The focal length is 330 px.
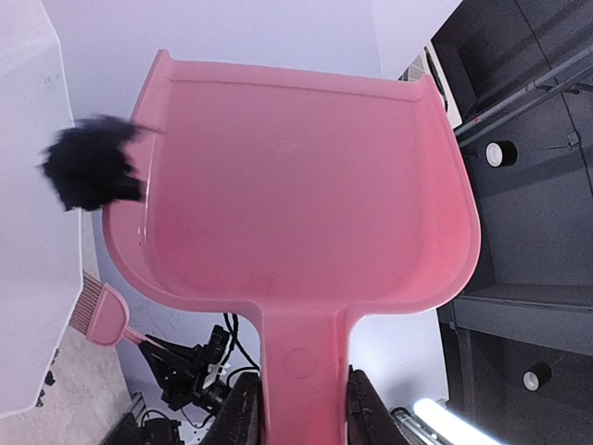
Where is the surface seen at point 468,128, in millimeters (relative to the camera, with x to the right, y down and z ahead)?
(1666, -921, 2807)

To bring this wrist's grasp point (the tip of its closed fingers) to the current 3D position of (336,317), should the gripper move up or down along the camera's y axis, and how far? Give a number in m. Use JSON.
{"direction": "up", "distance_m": 0.024}

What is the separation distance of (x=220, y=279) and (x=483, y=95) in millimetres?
3636

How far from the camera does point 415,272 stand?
0.443 ft

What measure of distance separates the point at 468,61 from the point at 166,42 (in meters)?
3.495

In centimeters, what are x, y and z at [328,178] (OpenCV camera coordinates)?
(1.4, -2.0, 14.5)

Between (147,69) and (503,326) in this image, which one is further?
(503,326)

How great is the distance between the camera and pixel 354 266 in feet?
0.444

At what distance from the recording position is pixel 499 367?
2745mm

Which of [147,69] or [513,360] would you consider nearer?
[147,69]

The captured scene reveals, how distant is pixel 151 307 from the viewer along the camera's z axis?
817 millimetres

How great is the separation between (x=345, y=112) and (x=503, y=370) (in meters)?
3.645

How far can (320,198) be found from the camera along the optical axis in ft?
0.467

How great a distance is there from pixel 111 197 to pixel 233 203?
53 millimetres

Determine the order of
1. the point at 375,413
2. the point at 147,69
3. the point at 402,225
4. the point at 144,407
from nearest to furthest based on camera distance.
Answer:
the point at 375,413
the point at 402,225
the point at 147,69
the point at 144,407

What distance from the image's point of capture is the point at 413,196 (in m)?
0.146

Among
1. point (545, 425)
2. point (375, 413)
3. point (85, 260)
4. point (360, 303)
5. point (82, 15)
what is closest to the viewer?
point (375, 413)

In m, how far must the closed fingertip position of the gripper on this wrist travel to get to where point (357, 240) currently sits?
0.067

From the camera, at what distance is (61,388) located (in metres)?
0.427

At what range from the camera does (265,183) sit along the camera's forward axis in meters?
0.142

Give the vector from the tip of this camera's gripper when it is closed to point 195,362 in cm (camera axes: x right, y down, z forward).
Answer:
(-14.5, 14.6, 32.8)

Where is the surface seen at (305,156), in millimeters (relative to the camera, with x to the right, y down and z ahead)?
(4, -30, 147)

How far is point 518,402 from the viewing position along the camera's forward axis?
7.898ft

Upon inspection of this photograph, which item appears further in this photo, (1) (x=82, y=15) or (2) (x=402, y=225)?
(1) (x=82, y=15)

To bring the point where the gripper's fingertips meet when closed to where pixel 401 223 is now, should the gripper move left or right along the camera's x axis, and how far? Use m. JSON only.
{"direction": "right", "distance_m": 0.046}

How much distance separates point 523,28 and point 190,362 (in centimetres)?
349.4
